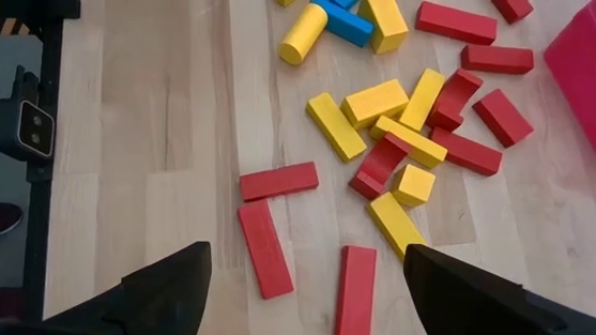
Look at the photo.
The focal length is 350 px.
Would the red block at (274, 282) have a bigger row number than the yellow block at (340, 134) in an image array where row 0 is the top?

yes

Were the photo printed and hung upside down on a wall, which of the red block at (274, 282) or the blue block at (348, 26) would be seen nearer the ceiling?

the red block

